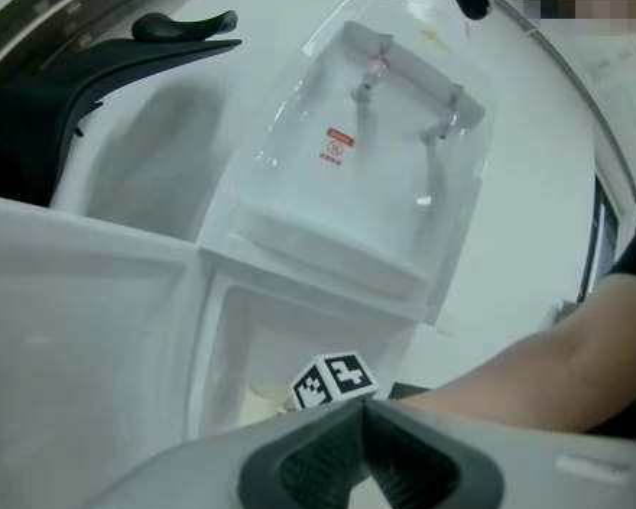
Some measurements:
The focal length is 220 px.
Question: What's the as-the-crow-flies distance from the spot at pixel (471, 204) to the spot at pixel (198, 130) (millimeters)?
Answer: Around 796 millimetres, point to point.

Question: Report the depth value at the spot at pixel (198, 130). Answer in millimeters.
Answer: Roughly 659 millimetres from the viewpoint.

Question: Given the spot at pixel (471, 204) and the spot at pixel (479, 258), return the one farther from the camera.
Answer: That's the spot at pixel (479, 258).

